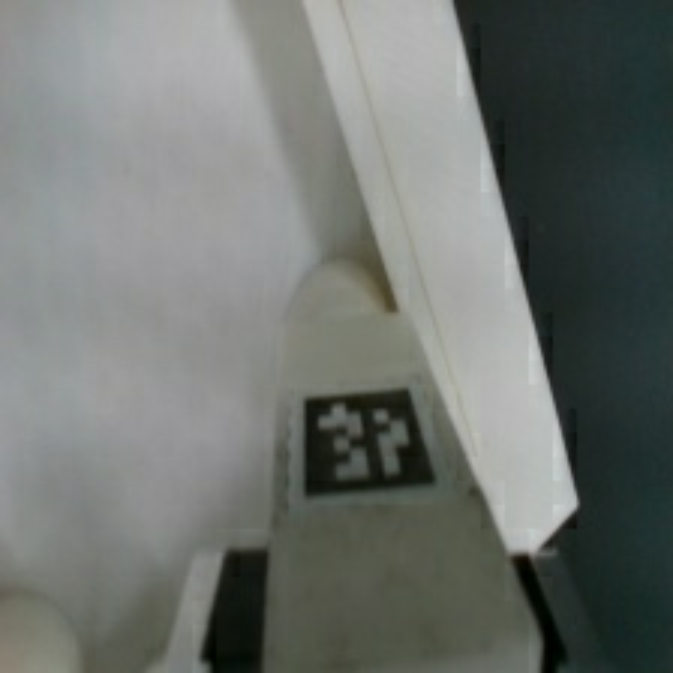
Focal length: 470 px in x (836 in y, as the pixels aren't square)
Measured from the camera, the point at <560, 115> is 13.6 centimetres away.
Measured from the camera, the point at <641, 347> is 15.1 centimetres away.
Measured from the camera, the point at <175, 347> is 13.8 centimetres away.
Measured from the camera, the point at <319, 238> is 13.5 centimetres away.
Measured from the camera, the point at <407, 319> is 11.1 centimetres away.
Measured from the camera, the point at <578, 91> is 13.5 centimetres away.
